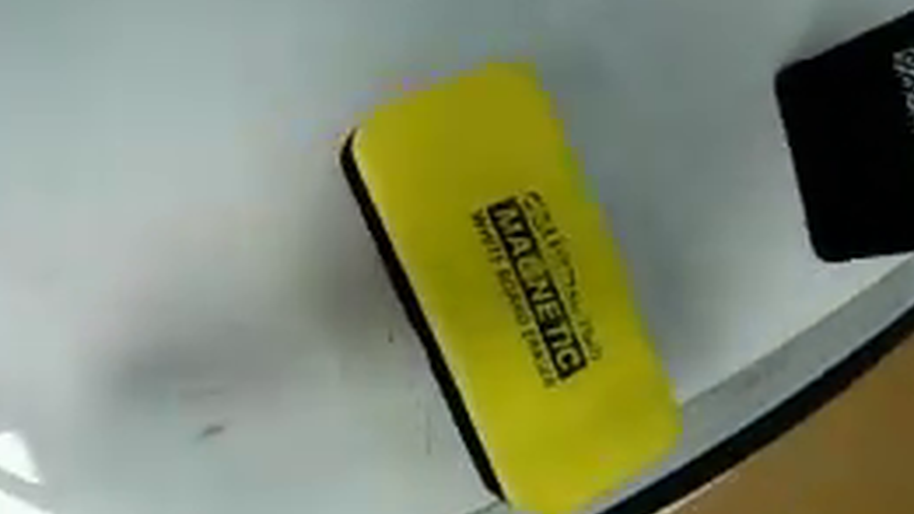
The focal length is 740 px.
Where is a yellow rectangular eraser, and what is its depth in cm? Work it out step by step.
Location: (467, 183)
Edges: (420, 334), (616, 247)
Size in pixels = √((616 − 420)² + (334 − 247)²) = 214 px
Real size ≈ 5.4 cm
Distance from the camera = focal length × real size ÷ size in pixels = 740 × 5.4 ÷ 214 = 18.7 cm
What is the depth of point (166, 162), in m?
0.19
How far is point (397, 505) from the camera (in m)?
0.19
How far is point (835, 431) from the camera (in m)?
1.13
